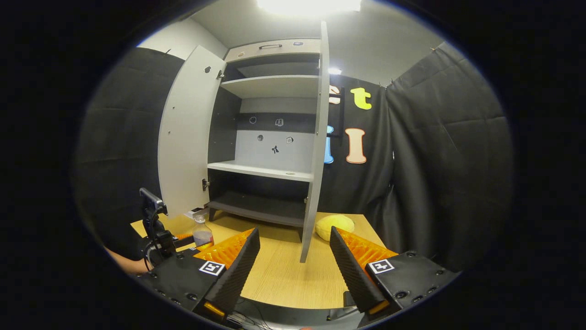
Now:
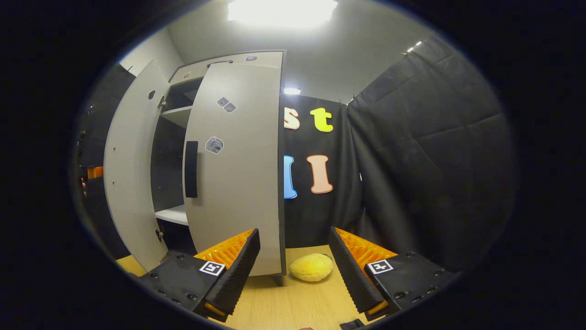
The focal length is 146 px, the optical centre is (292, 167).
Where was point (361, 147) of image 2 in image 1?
[396, 127]
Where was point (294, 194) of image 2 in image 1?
[330, 160]
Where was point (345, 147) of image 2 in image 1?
[381, 125]
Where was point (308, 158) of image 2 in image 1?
[347, 130]
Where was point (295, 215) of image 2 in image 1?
[329, 180]
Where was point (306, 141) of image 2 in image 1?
[346, 115]
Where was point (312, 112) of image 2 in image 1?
[352, 91]
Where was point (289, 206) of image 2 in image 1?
[325, 170]
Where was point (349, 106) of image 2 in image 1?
[388, 89]
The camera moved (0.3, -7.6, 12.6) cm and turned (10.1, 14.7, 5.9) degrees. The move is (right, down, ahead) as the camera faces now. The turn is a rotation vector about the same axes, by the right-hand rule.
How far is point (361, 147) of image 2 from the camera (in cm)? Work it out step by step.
In image 1: (396, 127)
Lens distortion: too large to triangulate
Depth ≈ 100.4 cm
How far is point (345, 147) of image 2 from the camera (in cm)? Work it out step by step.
In image 1: (381, 125)
Lens distortion: too large to triangulate
Depth ≈ 106.6 cm
